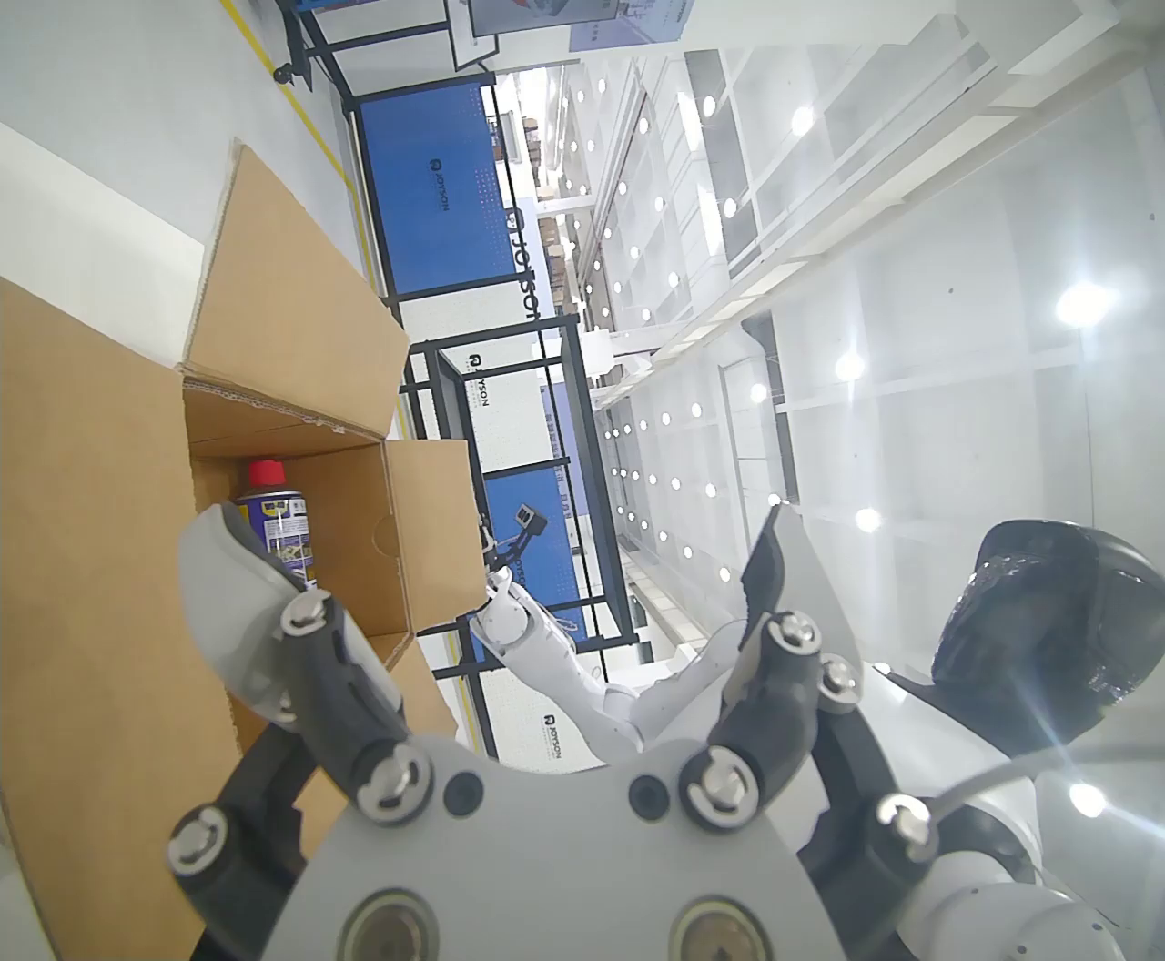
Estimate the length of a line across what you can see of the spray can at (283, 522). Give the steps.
True size: about 12.3 cm
Edges: (248, 468), (313, 567)
Apparent size = sqrt((313 - 248)^2 + (567 - 468)^2) = 118 px
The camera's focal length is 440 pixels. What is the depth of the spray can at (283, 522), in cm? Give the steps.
Depth = focal length * true size / apparent size = 440 * 12.3 / 118 = 45.9 cm
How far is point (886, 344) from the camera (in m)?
3.642
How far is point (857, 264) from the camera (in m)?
3.789
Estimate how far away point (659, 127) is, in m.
4.419
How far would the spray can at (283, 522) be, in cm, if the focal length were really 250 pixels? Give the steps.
Depth = focal length * true size / apparent size = 250 * 12.3 / 118 = 26.1 cm
